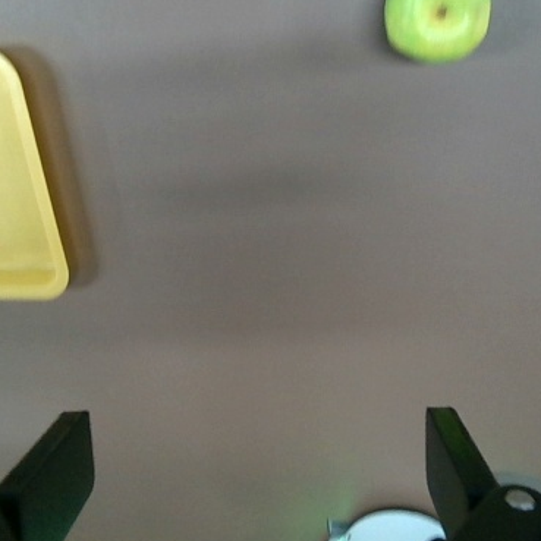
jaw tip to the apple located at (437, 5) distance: 34.5 cm.
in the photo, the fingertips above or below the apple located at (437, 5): Below.
